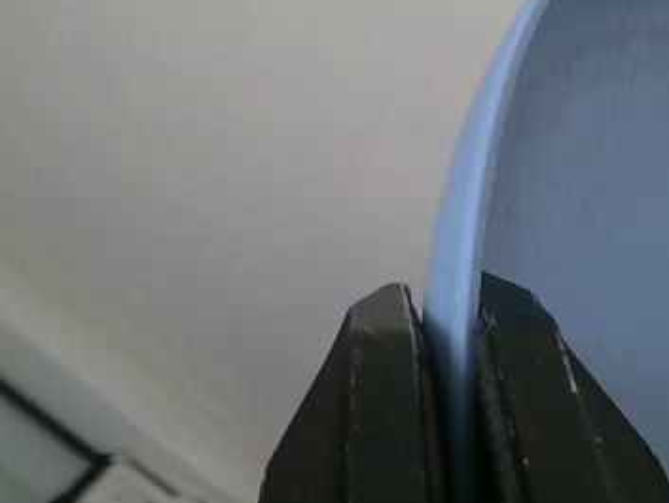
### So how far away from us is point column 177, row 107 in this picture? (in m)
0.895 meters

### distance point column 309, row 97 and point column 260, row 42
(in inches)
3.1 inches

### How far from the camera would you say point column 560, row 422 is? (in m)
0.066 meters

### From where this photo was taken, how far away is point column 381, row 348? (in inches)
2.9 inches

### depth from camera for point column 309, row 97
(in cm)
82.3 centimeters

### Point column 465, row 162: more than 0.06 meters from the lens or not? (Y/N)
Y

